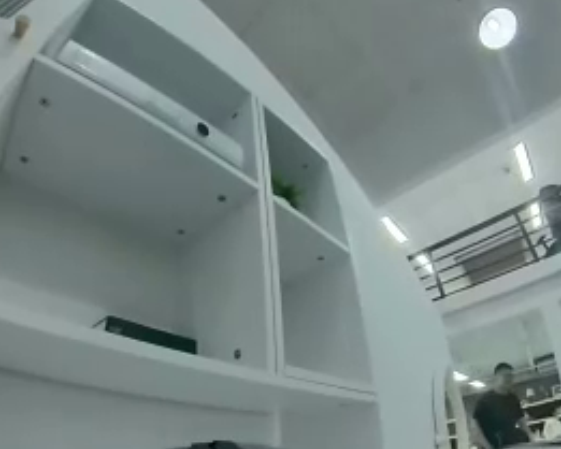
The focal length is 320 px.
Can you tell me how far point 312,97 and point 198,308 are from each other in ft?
13.917

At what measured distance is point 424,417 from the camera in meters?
1.356

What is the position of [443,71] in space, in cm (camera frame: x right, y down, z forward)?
(208.8, -192.9, 396.1)

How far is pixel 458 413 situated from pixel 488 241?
292.1 centimetres

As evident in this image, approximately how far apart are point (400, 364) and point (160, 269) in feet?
3.963

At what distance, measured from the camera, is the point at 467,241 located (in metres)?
4.238

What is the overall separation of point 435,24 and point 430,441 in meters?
4.164

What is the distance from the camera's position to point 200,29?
148.5 cm

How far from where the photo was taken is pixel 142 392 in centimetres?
40.3

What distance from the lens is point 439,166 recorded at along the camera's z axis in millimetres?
4956

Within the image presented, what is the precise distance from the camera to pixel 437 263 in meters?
4.373

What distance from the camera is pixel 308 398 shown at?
1.501ft

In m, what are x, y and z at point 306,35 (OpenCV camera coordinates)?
(0.372, -2.254, 3.763)

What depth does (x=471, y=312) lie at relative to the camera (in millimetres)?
3528

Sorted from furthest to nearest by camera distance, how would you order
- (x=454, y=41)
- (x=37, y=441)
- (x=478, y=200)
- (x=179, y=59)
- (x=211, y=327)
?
(x=478, y=200) > (x=454, y=41) > (x=179, y=59) > (x=211, y=327) > (x=37, y=441)

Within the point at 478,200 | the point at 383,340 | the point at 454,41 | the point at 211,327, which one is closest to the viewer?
the point at 211,327

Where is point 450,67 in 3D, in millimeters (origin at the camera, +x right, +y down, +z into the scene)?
(2159, -1973, 3914)

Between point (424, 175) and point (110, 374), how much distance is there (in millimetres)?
5376

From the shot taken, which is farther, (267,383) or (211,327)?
(211,327)

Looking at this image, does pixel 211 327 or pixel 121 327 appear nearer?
pixel 121 327

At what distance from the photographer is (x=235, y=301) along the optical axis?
1.531ft

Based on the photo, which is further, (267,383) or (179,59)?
(179,59)

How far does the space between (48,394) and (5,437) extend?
0.083 meters
